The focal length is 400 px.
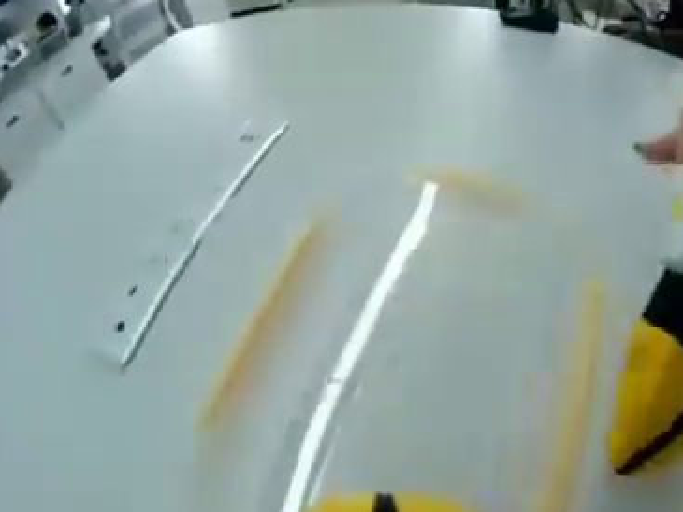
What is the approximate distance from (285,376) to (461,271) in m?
0.125

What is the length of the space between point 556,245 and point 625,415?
17.6cm

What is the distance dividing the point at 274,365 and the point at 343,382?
0.044m

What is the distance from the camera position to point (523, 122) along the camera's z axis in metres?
0.327

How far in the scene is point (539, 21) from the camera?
0.476 meters

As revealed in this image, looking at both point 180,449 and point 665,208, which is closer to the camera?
point 180,449

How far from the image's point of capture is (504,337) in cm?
20.6

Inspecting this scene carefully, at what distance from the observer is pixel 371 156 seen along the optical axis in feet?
1.069

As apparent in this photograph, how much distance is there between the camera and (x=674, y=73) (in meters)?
0.385

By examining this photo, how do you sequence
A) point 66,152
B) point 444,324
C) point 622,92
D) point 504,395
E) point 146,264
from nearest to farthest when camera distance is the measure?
point 504,395, point 444,324, point 146,264, point 622,92, point 66,152

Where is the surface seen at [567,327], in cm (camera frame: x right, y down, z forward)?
(13.2, 3.9, 20.0)

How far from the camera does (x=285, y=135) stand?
372 millimetres

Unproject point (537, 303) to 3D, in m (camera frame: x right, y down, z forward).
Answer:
(0.117, 0.026, 0.214)

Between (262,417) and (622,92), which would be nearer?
(262,417)

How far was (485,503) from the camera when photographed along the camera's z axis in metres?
0.153

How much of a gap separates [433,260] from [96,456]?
26.7 cm

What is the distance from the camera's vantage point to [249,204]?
318 millimetres

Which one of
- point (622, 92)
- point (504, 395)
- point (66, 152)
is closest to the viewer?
point (504, 395)

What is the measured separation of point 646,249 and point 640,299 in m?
0.047

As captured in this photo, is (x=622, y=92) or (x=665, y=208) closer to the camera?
(x=665, y=208)

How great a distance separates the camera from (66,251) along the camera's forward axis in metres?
0.352

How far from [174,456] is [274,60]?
509mm

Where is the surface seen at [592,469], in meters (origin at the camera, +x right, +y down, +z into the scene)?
(0.127, 0.106, 0.148)
